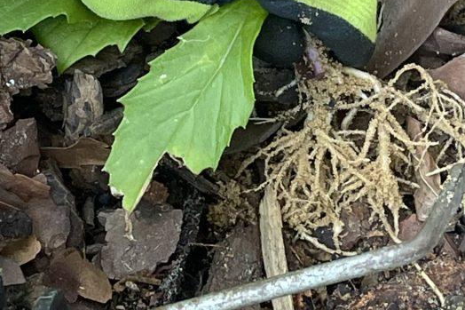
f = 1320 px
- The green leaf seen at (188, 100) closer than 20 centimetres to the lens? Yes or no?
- No
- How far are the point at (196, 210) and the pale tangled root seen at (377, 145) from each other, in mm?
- About 71 millimetres
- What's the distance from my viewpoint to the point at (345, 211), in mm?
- About 488 millimetres
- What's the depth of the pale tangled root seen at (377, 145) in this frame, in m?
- About 0.493 metres
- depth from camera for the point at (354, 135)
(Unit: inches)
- About 19.6 inches
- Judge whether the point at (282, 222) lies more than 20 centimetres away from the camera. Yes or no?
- Yes
